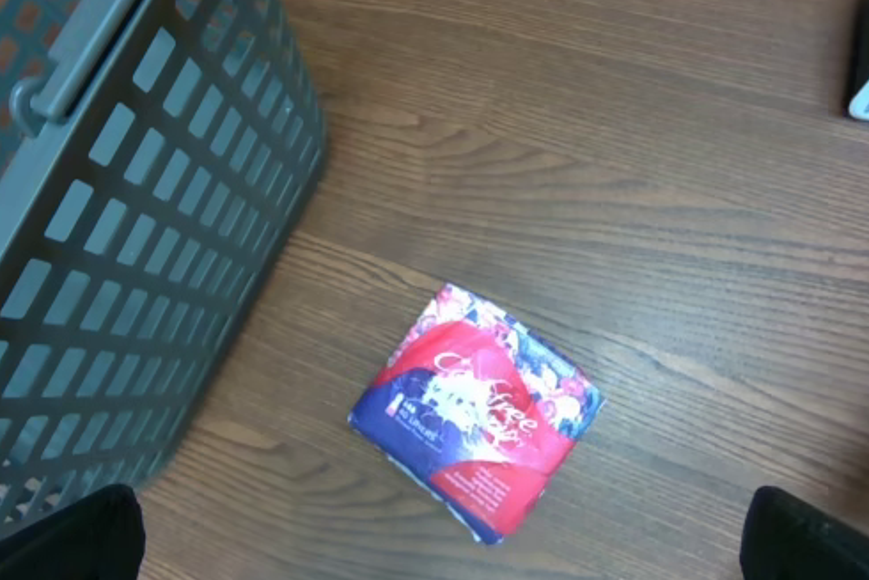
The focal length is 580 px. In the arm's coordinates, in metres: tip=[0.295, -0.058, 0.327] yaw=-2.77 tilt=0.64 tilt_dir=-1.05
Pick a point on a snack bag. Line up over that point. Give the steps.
Snack bag: pixel (476, 410)
Spot straight below the gripper: (480, 442)
Gap right in the picture ~ -0.002 m
Gap up in the picture ~ 0.020 m
Picture right, in the arm's axes = (cos(yaw), sin(yaw)) = (cos(-2.77), sin(-2.77)) = (-0.932, -0.363)
Picture up, in the arm's axes = (-sin(yaw), cos(yaw)) = (0.363, -0.932)
Move = gap right * picture right + gap up * picture up = -0.002 * (-0.932, -0.363) + 0.020 * (0.363, -0.932) = (0.009, -0.018) m
New position = tip + move = (0.295, -0.058) + (0.009, -0.018) = (0.304, -0.076) m
Distance to move = sqrt(0.009**2 + (-0.018)**2) = 0.02012 m
Lined up before moving (within 0.02 m)? 0.02012 >= 0.02, so no
